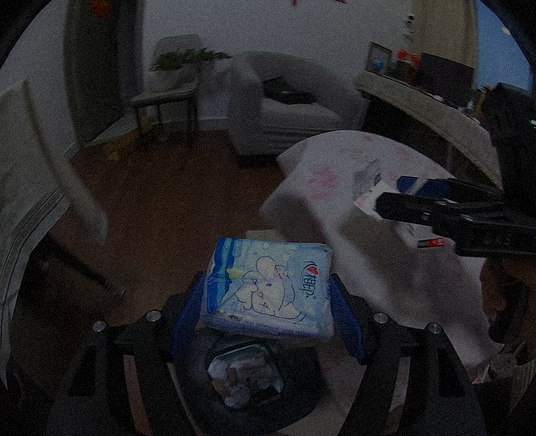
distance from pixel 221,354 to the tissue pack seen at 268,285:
538mm
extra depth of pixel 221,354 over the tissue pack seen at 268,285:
390mm
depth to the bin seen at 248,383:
443mm
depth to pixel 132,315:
535mm
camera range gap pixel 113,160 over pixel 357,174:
1000mm
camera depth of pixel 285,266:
111mm
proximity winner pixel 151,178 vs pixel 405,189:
pixel 405,189
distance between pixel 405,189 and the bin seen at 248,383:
582mm
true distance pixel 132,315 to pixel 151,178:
784mm
